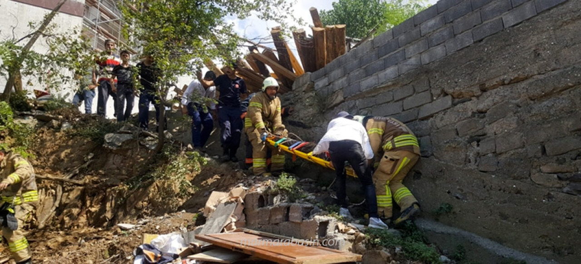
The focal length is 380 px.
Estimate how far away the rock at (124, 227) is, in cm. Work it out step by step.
Opposite edges: (116, 225), (135, 226)
Real size ≈ 29.7 cm
Apparent size = sqrt((135 - 116)^2 + (226 - 225)^2) = 19 px
Distance from the camera = focal length * real size / apparent size = 380 * 29.7 / 19 = 594.0 cm
